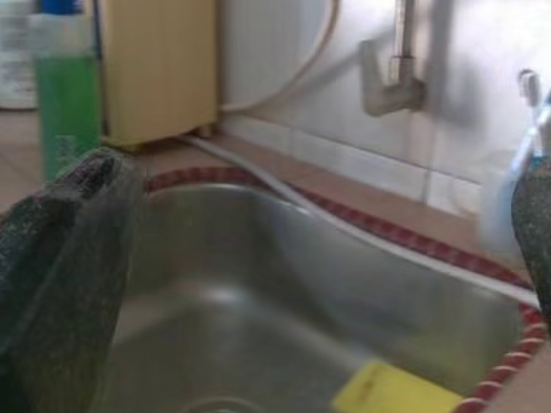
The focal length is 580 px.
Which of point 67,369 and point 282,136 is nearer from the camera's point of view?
point 67,369

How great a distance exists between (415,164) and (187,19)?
1.032 feet

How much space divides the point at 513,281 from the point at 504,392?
0.423 ft

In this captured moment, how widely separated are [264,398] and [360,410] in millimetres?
96

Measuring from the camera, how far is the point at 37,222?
0.228 ft

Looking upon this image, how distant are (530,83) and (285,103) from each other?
0.343m

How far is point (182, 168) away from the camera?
640 mm

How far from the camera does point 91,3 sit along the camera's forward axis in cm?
59.0

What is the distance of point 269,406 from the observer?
0.535 metres

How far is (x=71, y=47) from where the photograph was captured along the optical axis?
529 millimetres

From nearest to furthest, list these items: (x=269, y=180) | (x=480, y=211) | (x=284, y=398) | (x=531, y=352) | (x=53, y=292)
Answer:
(x=53, y=292) → (x=531, y=352) → (x=480, y=211) → (x=284, y=398) → (x=269, y=180)

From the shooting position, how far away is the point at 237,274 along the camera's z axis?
646 mm

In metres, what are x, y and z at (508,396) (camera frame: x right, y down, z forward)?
(0.129, 0.105, 0.324)

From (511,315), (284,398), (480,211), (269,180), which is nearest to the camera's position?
(511,315)

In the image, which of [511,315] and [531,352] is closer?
[531,352]

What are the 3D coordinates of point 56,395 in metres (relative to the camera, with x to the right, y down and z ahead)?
(-0.025, 0.022, 0.068)

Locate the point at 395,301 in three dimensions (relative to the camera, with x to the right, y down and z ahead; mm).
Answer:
(106, 83, 514)

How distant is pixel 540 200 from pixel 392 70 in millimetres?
445

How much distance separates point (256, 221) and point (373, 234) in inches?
5.84

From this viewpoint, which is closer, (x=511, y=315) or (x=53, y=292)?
(x=53, y=292)

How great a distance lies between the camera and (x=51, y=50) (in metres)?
0.525

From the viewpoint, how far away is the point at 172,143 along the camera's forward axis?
71.0 cm

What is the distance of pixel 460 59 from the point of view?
502mm
